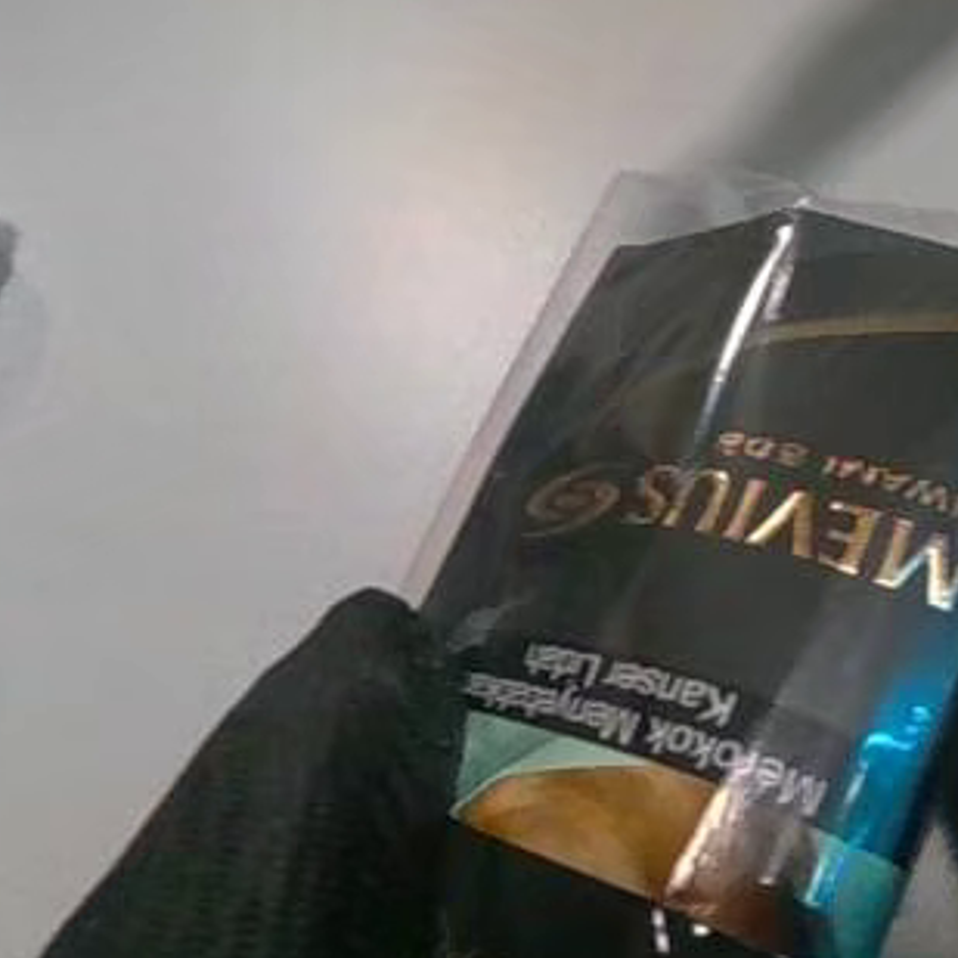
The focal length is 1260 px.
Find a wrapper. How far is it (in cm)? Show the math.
Location: (792, 438)
Edges: (453, 650), (914, 848)
Span in the image = √((914 − 453)² + (848 − 650)²) = 502 px
True span ≈ 3.8 cm
Depth = focal length × true span / span in the image = 1260 × 3.8 / 502 = 9.5 cm
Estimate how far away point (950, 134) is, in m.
0.14
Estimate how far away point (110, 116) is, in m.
0.19
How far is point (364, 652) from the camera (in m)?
0.09
